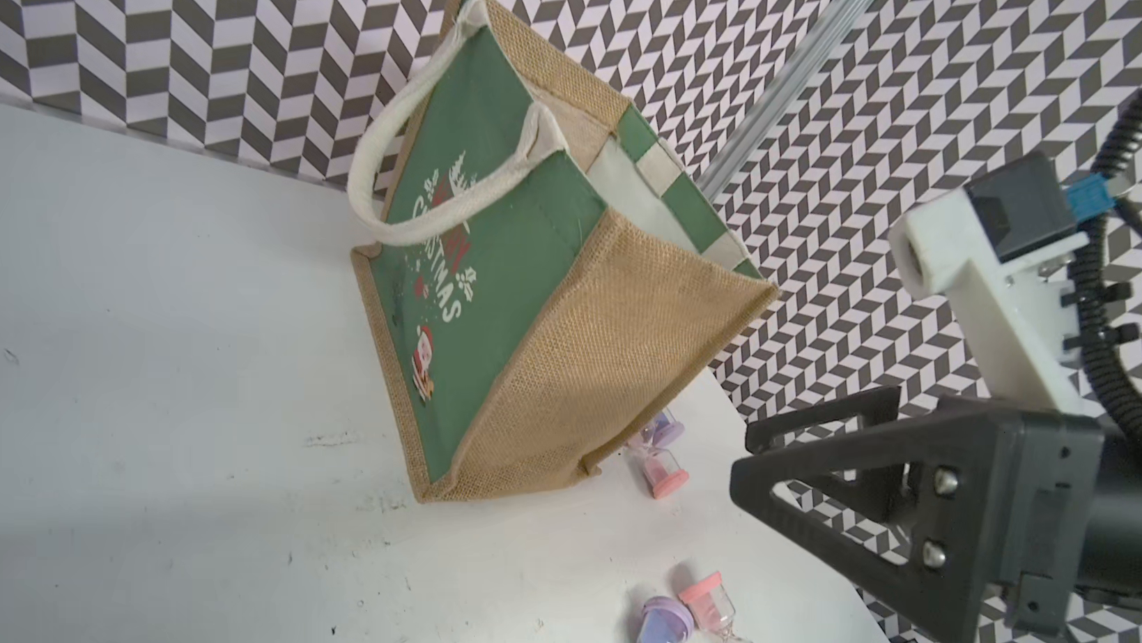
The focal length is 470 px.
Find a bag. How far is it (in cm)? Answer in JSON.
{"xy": [560, 280], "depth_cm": 24.1}
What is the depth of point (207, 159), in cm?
39.2
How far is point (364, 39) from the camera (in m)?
0.42
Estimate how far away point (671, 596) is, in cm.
43.2
